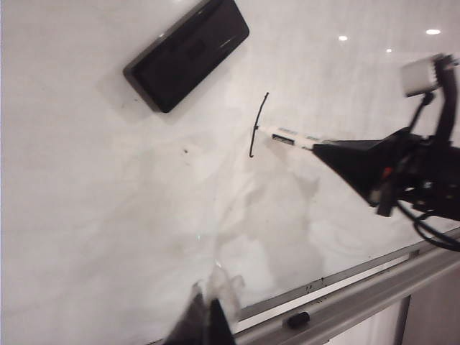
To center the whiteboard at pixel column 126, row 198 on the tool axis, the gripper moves 10.1cm to the left and 9.9cm down.
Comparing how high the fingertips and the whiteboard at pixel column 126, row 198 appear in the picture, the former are lower.
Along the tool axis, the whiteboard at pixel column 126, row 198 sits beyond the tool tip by 20.5cm.
